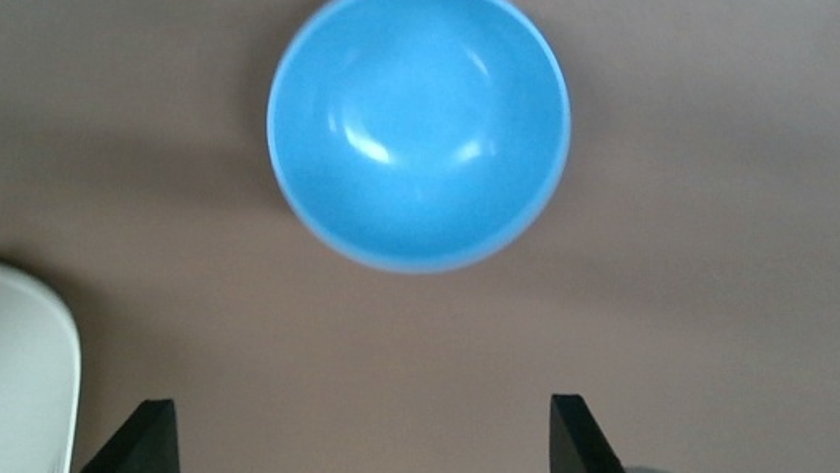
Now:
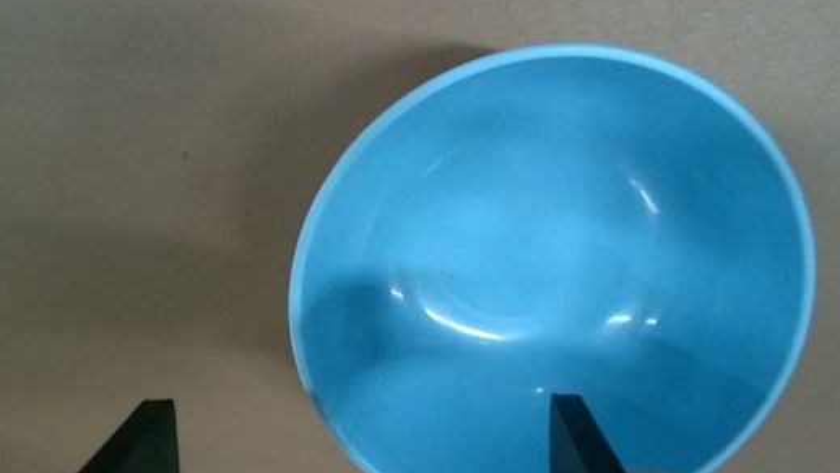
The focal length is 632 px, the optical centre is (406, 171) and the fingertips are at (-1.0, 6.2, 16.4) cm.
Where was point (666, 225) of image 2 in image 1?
[497, 89]
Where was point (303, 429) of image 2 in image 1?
[283, 246]
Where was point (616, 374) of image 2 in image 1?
[470, 177]
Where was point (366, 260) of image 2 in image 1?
[315, 111]
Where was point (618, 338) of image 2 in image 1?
[472, 156]
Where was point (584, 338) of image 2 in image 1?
[451, 157]
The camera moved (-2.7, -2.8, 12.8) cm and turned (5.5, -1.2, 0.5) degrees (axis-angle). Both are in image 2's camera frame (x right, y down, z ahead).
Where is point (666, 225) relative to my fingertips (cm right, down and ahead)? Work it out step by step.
In image 1: (497, 89)
Lens distortion: small
Without the rotation = (497, 89) rotated by (-5.5, 1.2, -0.5) degrees = (509, 149)
Parallax in x = 509 - 666 = -157 px
Pixels from centre = 509 - 406 = 103 px
Depth = (focal length * move right - pixels from centre * move ahead) / parallax = (632 * (-2.7) - 103 * 12.8) / (-157) = (-1706.4 - 1318.4) / (-157) = -3024.8 / (-157) = 19.3 cm
Right of the camera = (x - centre x) * depth / focal length = (666 - 406) * 19.3 / 632 = 7.9 cm
Down from the camera = (y - centre y) * depth / focal length = (225 - 171) * 19.3 / 632 = 1.6 cm
From the fingertips = (right, down, depth) - fingertips = (7.9, 1.6, 19.3) - (-1.0, 6.2, 16.4) = (8.9, -4.6, 2.9) cm
If I closed now, would that point be between the fingertips? no
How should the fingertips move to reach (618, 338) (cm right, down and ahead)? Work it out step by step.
In image 1: (472, 156)
Lens distortion: small
Without the rotation = (472, 156) rotated by (-5.5, 1.2, -0.5) degrees = (486, 216)
Parallax in x = 486 - 618 = -132 px
Pixels from centre = 486 - 406 = 80 px
Depth = (focal length * move right - pixels from centre * move ahead) / parallax = (632 * (-2.7) - 80 * 12.8) / (-132) = (-1706.4 - 1024) / (-132) = -2730.4 / (-132) = 20.7 cm
Right of the camera = (x - centre x) * depth / focal length = (618 - 406) * 20.7 / 632 = 6.9 cm
Down from the camera = (y - centre y) * depth / focal length = (338 - 171) * 20.7 / 632 = 5.5 cm
From the fingertips = (right, down, depth) - fingertips = (6.9, 5.5, 20.7) - (-1.0, 6.2, 16.4) = (7.9, -0.7, 4.3) cm
If I closed now, would that point be between the fingertips? no
